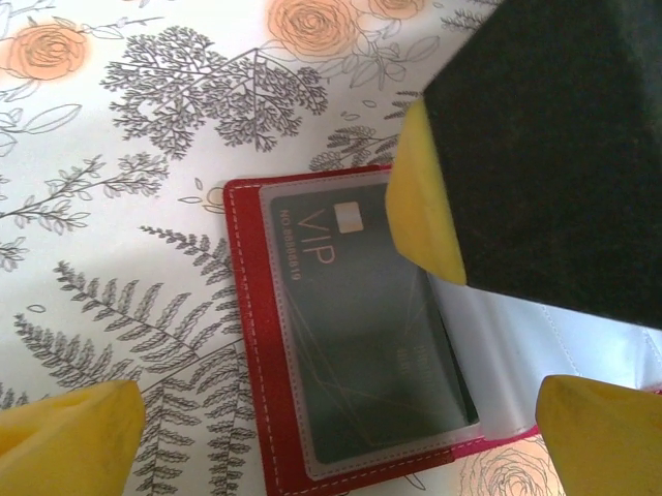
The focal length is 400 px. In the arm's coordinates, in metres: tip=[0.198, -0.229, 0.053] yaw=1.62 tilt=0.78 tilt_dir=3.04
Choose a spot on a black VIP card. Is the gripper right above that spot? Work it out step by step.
Black VIP card: at (362, 341)
Where the gripper would land: (324, 392)
Offset right in the picture ≈ 0.013 m
Offset up in the picture ≈ 0.016 m
Picture right, in the arm's axes = (cos(yaw), sin(yaw)) = (cos(1.62), sin(1.62)) = (-0.049, 0.999)
Picture up, in the arm's axes = (-sin(yaw), cos(yaw)) = (-0.999, -0.049)
Move = offset right · picture right + offset up · picture up = 0.013 · (-0.049, 0.999) + 0.016 · (-0.999, -0.049) = (-0.017, 0.012) m
New position = tip + move = (0.198, -0.229) + (-0.017, 0.012) = (0.181, -0.217) m
Length of the move = √((-0.017)² + 0.012²) = 0.021 m
Lined up (within 0.02 m)? 0.021 ≥ 0.02, so no
